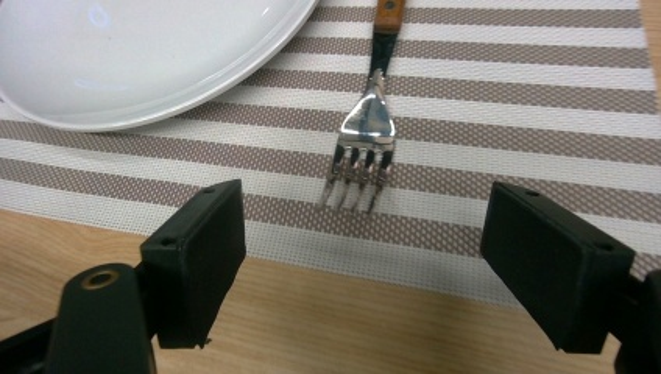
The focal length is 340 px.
1. Say the depth of the surface at x=331, y=265.
The estimated depth of the surface at x=331, y=265 from the camera is 12.9cm.
2. The surface at x=16, y=159 — depth?
Looking through the camera, the surface at x=16, y=159 is about 17.7cm away.
3. Let me know whether the surface at x=621, y=173 is farther from the camera than 20cm. Answer yes or no.
no
4. the depth at the surface at x=490, y=25?
The z-distance from the camera to the surface at x=490, y=25 is 16.2cm.
5. what is distance of the surface at x=351, y=56 to the camera
The range from the camera to the surface at x=351, y=56 is 16.8cm.
6. Need depth of the surface at x=387, y=63 from the camera.
From the viewpoint of this photo, the surface at x=387, y=63 is 16.0cm away.
7. Estimate the camera's range to the surface at x=176, y=148.
Looking through the camera, the surface at x=176, y=148 is about 16.3cm away.
